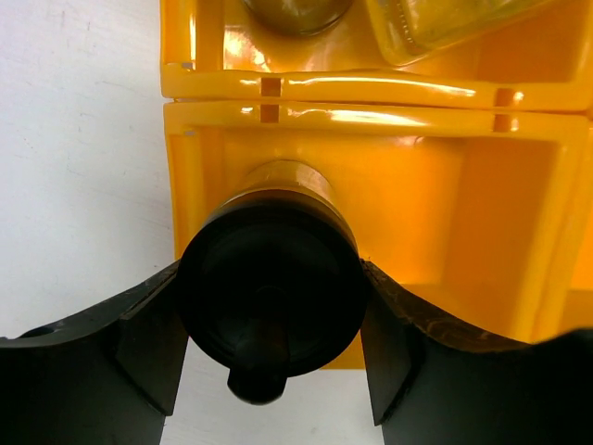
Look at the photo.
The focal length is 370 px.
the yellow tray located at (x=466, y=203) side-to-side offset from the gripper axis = Right by 10.8 centimetres.
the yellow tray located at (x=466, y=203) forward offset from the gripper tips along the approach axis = 6.2 centimetres.
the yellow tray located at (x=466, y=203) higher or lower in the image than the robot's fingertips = Higher.
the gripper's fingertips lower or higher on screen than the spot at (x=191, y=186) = Lower.
